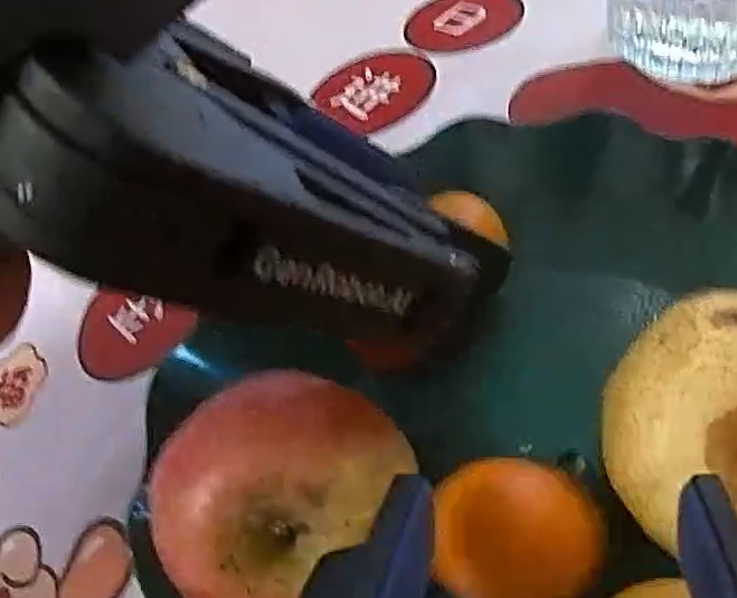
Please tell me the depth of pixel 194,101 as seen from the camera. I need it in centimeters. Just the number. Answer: 9.3
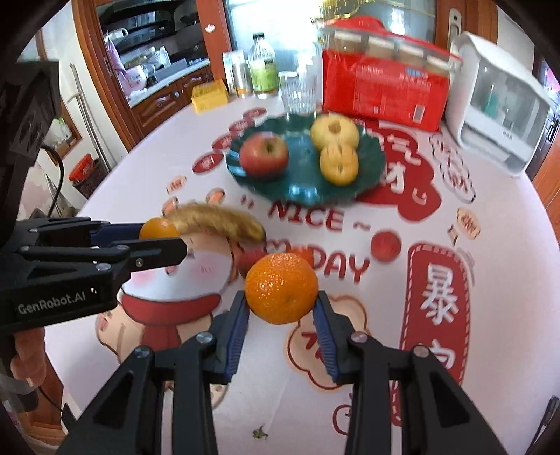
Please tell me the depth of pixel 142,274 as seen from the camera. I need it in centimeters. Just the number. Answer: 23.2
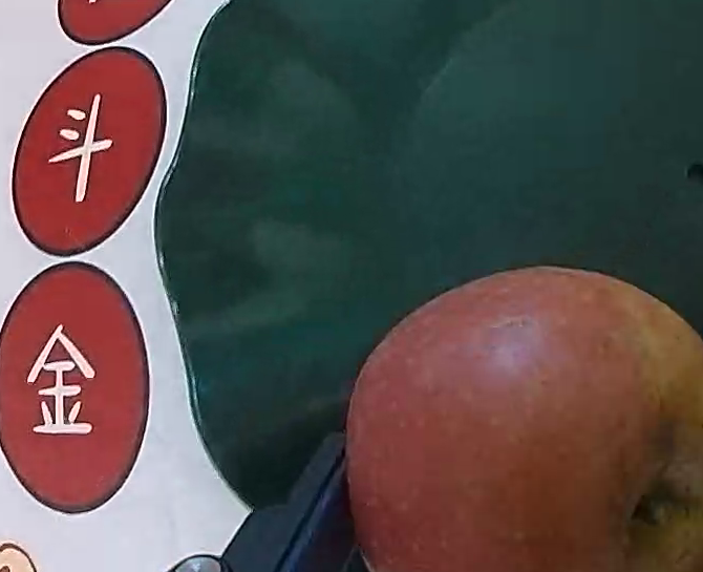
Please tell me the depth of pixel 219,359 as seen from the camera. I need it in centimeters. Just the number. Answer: 13.0
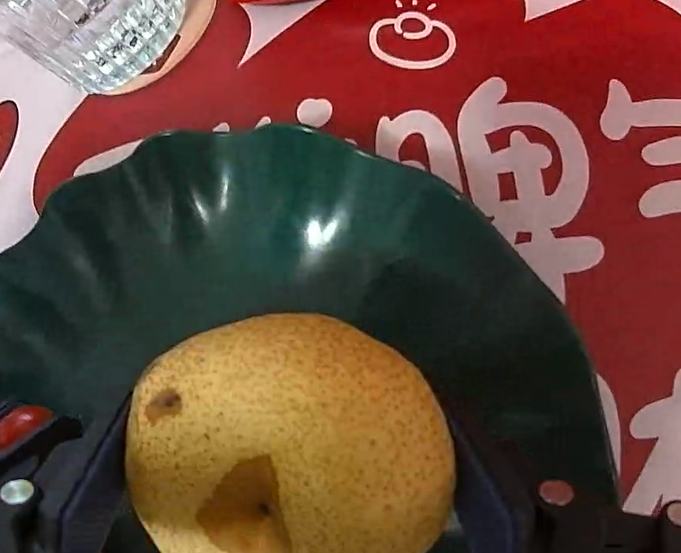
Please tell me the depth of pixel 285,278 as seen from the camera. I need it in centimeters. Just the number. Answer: 13.7
